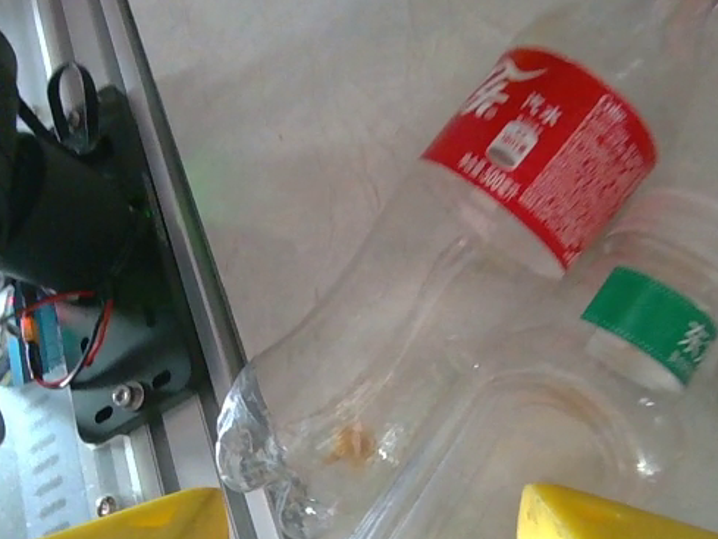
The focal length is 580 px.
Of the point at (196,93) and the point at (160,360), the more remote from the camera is the point at (196,93).
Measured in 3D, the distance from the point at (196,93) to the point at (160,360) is 0.152 metres.
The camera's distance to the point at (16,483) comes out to 0.284 metres.
